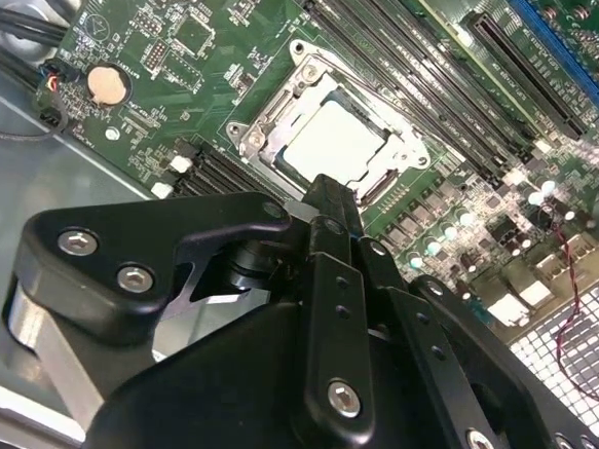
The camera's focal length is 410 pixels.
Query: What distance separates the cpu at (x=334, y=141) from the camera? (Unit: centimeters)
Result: 22.6 centimeters
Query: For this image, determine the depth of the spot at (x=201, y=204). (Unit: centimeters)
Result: 9.9 centimeters
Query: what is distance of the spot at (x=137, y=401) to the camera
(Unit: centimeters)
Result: 5.6 centimeters
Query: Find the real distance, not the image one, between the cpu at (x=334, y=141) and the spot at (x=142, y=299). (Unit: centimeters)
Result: 17.5 centimeters
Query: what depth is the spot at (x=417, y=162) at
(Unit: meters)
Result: 0.239 meters
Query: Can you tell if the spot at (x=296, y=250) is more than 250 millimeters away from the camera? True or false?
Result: False
